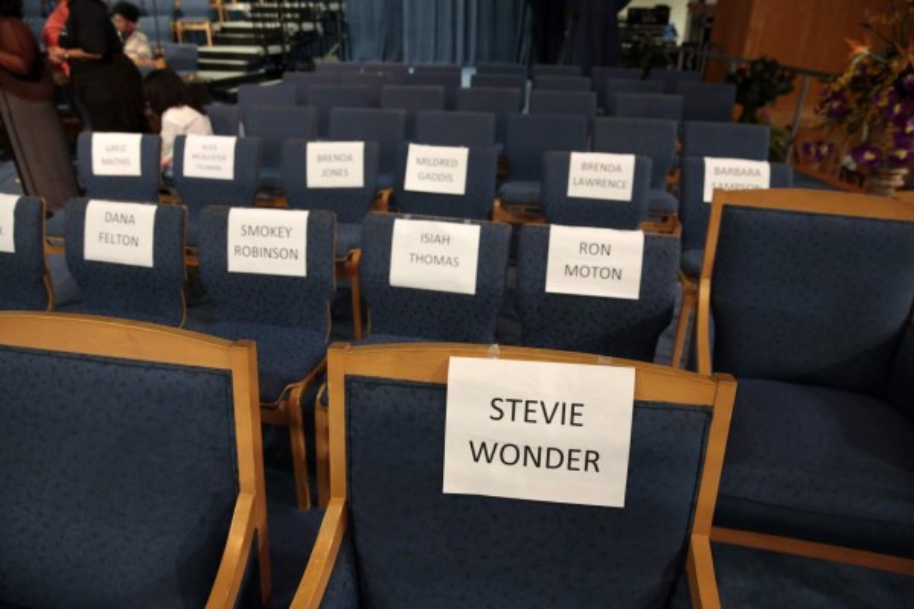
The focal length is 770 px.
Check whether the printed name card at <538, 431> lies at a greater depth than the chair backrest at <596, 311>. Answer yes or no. no
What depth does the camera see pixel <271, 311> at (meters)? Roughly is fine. 2.3 meters
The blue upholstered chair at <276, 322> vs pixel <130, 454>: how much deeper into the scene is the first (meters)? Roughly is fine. 0.9 meters
